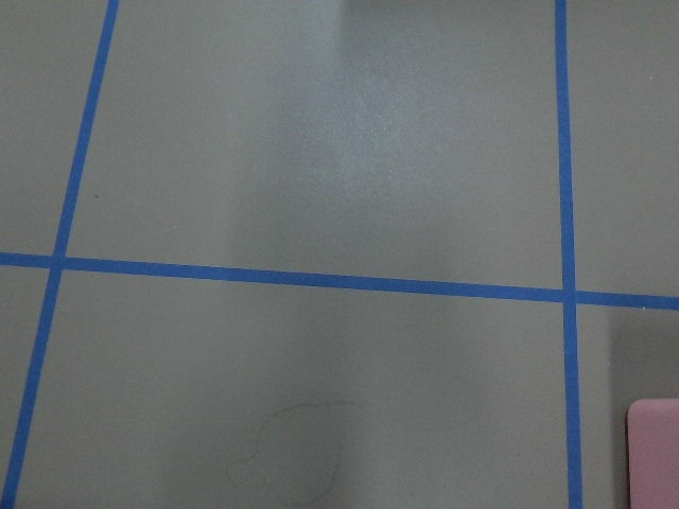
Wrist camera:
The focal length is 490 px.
**distance camera the point at column 209, row 245
(in inches) Number only.**
15.4

**What depth would a depth sensor at the camera report for the point at column 554, row 160? (in inches) Number only.**
15.9

**In this picture, how far from the camera is the point at column 598, row 58? (in inches) Number only.**
16.7

**What's the z-distance of the point at column 227, row 224 from the camera? (in inches) Number only.**
15.5

